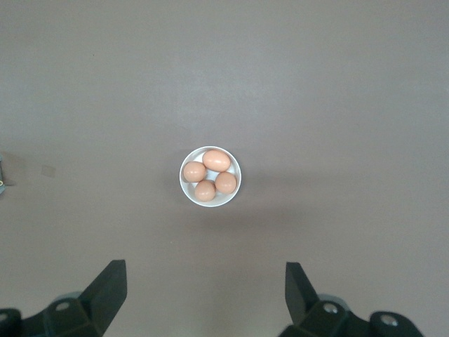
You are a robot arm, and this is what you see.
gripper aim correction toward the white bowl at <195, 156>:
1.9 inches left / 1.6 inches up
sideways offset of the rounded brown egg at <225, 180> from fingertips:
0.5 inches right
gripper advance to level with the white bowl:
15.4 inches
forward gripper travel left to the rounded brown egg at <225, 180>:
14.4 inches
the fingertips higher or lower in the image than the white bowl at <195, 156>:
lower
